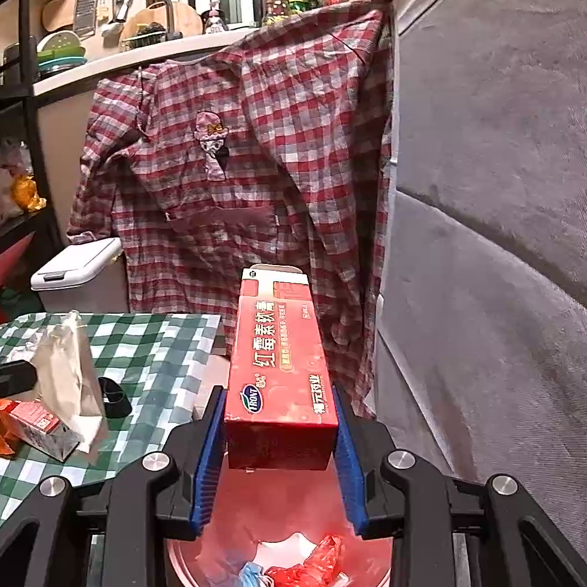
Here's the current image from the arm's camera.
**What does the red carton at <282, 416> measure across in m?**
The red carton at <282, 416> is approximately 0.033 meters in width.

